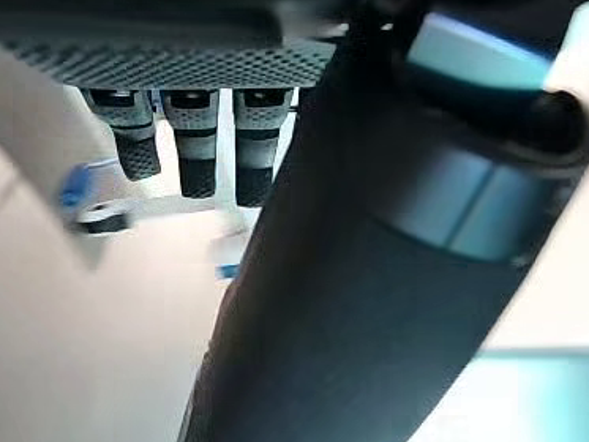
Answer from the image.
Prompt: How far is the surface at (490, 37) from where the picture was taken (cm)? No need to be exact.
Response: It's roughly 5 centimetres from the lens.

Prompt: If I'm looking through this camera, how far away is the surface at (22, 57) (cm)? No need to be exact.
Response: About 6 centimetres.

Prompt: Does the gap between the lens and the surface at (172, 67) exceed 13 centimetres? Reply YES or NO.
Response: NO

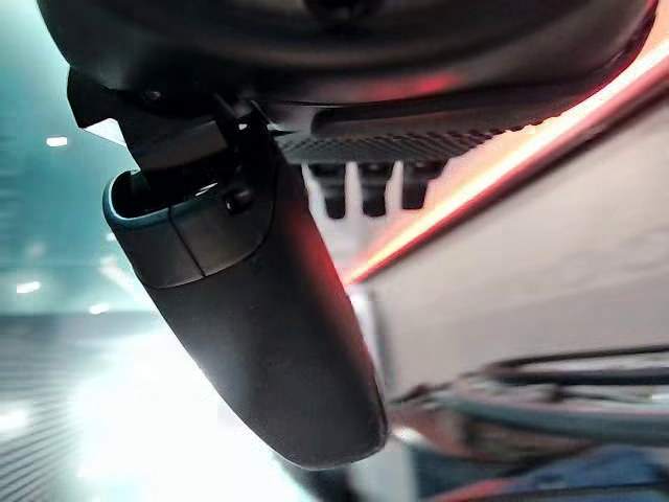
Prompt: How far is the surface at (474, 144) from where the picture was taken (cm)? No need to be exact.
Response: It's roughly 7 centimetres from the lens.

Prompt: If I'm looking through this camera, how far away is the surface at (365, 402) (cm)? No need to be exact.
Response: About 8 centimetres.

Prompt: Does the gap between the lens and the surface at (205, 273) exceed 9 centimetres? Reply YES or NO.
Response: NO

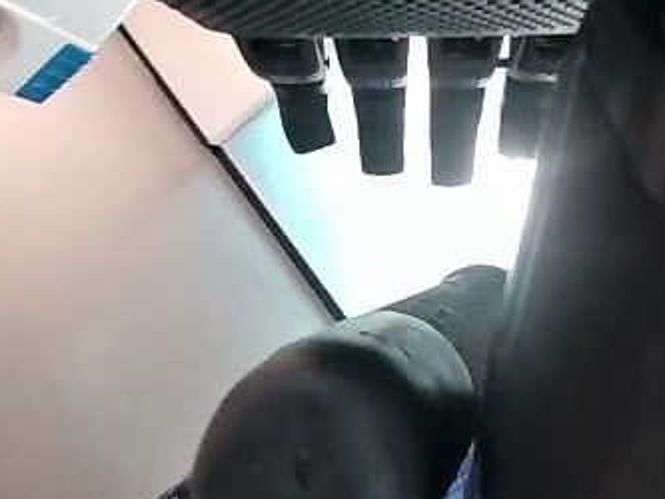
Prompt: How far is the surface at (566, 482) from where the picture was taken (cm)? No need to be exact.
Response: It's roughly 7 centimetres from the lens.

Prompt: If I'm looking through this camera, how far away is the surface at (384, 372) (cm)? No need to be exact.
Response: About 8 centimetres.

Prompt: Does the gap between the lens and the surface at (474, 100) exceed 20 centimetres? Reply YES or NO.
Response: NO

